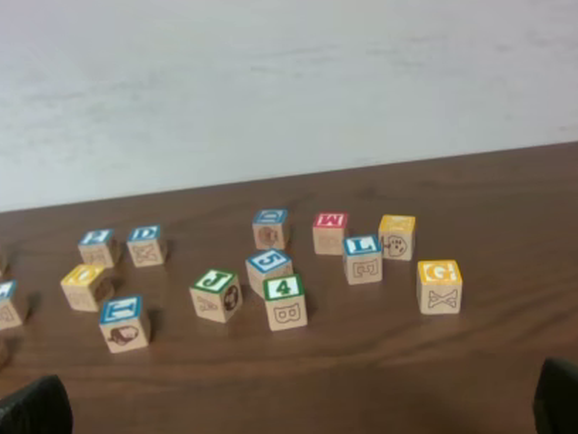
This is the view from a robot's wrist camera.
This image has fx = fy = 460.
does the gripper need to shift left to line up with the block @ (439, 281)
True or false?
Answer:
False
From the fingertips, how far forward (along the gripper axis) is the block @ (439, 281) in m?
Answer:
0.230 m
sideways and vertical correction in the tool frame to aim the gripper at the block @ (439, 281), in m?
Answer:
Right by 0.110 m, then down by 0.098 m
